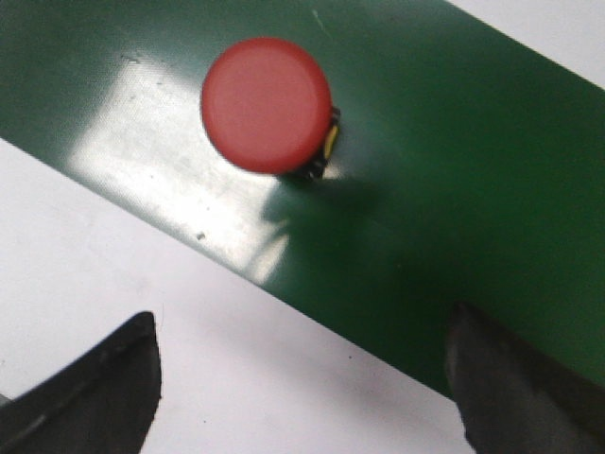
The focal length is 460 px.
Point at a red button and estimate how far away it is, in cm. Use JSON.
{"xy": [266, 90], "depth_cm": 9.8}
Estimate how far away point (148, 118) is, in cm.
20.5
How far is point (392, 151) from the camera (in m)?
0.200
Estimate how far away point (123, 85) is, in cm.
20.4
